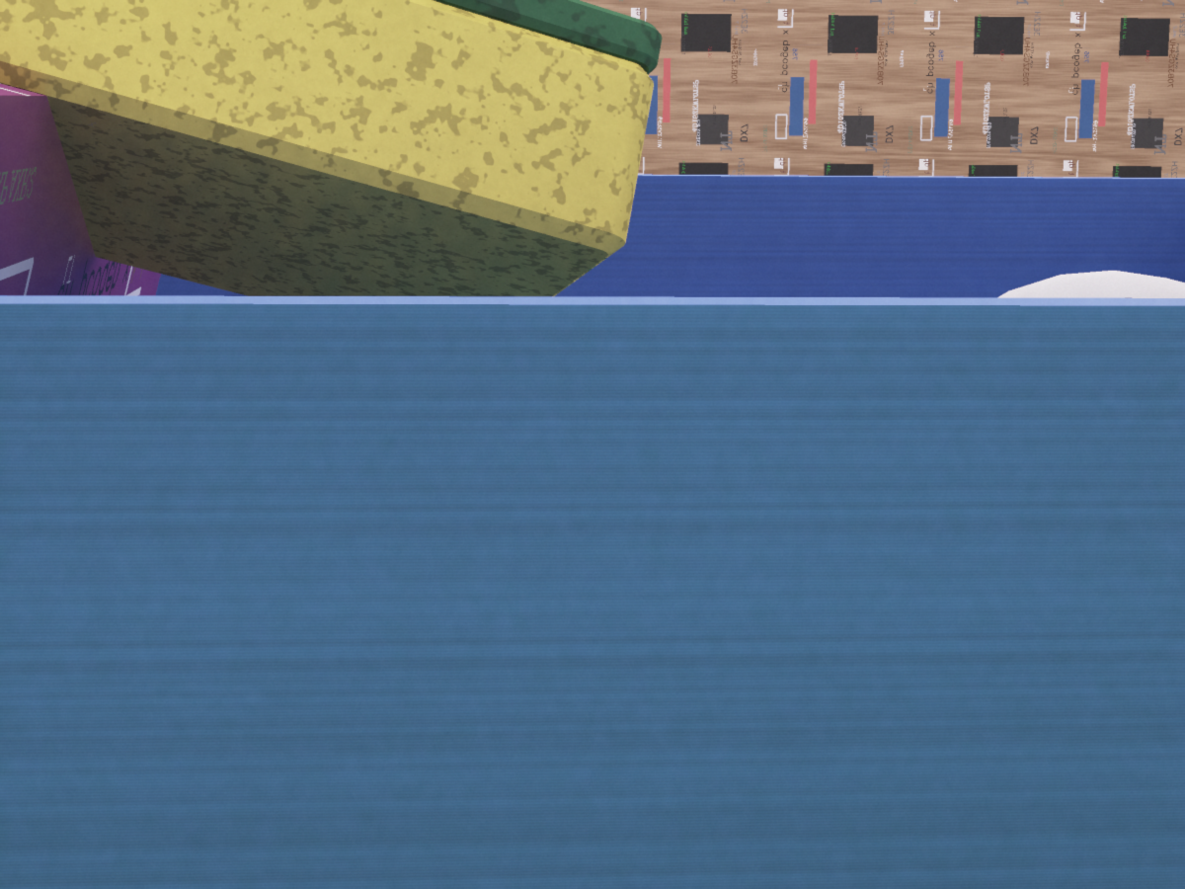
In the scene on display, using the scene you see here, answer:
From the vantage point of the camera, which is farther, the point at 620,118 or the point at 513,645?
the point at 620,118

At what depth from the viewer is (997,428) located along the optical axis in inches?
6.69

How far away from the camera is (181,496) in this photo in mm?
166

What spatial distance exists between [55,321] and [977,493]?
0.08m

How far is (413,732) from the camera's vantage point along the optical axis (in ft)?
0.56

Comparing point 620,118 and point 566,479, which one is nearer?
point 566,479

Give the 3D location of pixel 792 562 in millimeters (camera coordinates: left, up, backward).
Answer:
(-17, -10, -171)

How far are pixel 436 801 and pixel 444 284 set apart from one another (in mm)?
136

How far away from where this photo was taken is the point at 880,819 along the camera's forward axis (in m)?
0.17

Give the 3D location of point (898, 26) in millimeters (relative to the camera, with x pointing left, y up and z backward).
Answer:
(-590, 807, -3818)

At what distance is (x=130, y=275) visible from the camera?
36.0 cm

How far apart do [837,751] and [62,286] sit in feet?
0.54

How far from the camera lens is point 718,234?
1.509ft

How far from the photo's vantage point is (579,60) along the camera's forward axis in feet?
0.88

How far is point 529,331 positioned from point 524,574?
2.1 cm

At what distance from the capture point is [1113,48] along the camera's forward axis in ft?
12.58

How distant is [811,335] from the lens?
16.8cm

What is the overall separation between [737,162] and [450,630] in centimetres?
374.1

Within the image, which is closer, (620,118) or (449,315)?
(449,315)

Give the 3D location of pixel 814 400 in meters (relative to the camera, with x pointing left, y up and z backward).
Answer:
(-0.019, 0.004, -0.169)

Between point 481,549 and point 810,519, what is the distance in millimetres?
28
